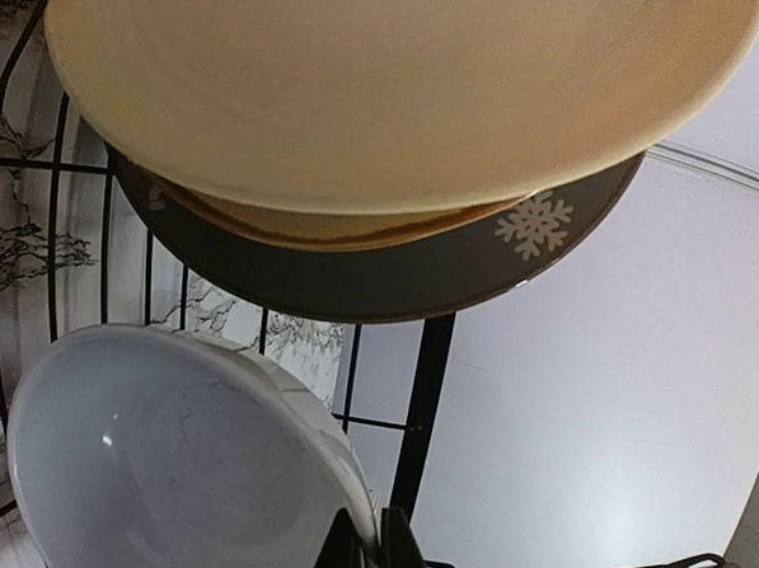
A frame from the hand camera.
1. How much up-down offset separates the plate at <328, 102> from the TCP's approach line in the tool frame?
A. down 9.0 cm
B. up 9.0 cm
B. up 9.0 cm
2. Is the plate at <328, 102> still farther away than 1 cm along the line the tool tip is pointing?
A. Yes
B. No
A. Yes
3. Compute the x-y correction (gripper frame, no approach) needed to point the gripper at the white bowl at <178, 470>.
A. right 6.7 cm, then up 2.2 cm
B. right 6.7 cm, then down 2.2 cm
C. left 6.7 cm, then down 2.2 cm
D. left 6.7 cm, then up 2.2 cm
C. left 6.7 cm, then down 2.2 cm
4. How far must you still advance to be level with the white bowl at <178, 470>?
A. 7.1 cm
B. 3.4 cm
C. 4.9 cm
B. 3.4 cm
